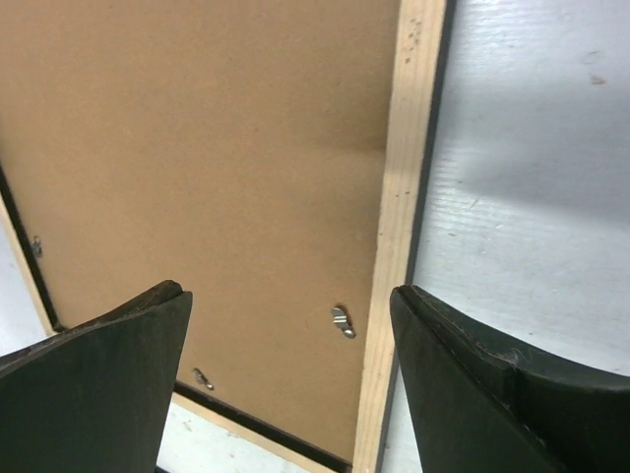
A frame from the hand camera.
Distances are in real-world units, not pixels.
1. Judging from the image, how far is the spot at (x=153, y=261) from the spot at (x=607, y=380)?
286 millimetres
2. is the spot at (x=184, y=71) further away than 100 millimetres from cam
Return a boolean.
true
3. I'm wondering how far the spot at (x=432, y=333) is from the spot at (x=572, y=269).
106 millimetres
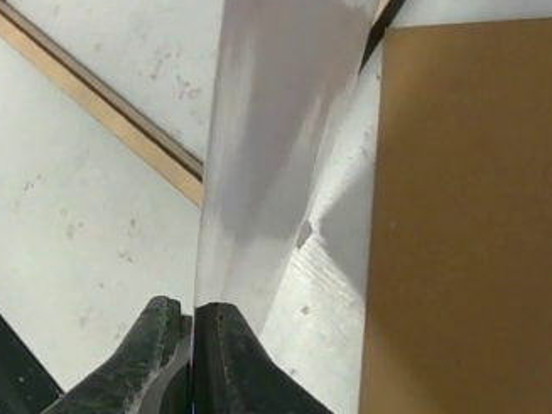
4. Judging from the image, how far is the spot at (x=414, y=168) from the spot at (x=174, y=249)?
183 millimetres
5. is the spot at (x=83, y=261) further away than 300 millimetres from cam
Return a boolean.
true
6. I'm wondering how far the spot at (x=103, y=161) is from the spot at (x=384, y=311).
246 millimetres
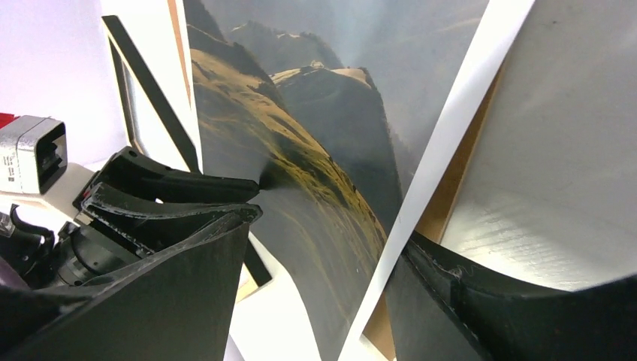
7. Judging from the image, how far is the spot at (x=25, y=37) from the spot at (x=37, y=184)?
498 millimetres
8. is the spot at (x=37, y=184) further away than 350 millimetres from cam
Return a boolean.
false
9. I'm wondering how far the spot at (x=137, y=254) is from the spot at (x=607, y=27).
281 millimetres
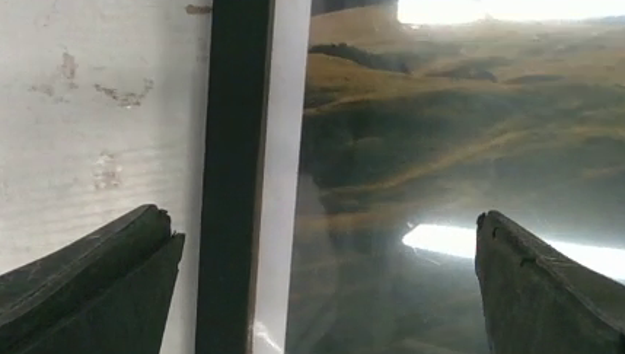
10. Judging from the image, how far is the spot at (x=252, y=238) from the spot at (x=510, y=249)?
143 millimetres
11. is the spot at (x=252, y=238) further away than 100 millimetres from cam
Return a boolean.
true
12. I'm wondering how far the spot at (x=379, y=216) is from the spot at (x=28, y=194).
131 millimetres
